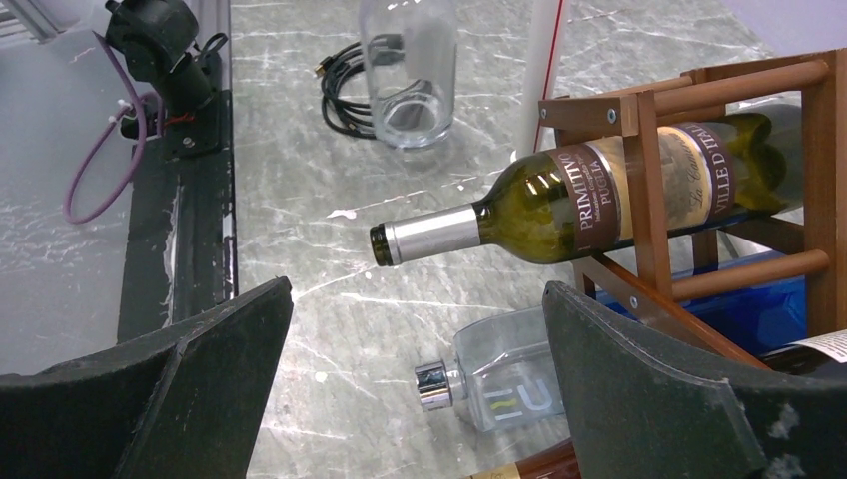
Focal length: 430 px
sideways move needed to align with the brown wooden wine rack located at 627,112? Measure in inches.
4.1 to the right
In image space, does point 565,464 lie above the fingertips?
No
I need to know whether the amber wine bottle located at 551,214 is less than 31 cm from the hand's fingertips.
Yes
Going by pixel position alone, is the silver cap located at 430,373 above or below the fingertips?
Below
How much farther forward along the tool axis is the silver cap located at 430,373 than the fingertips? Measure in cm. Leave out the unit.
4.1
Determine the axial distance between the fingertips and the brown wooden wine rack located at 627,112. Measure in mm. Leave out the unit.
105
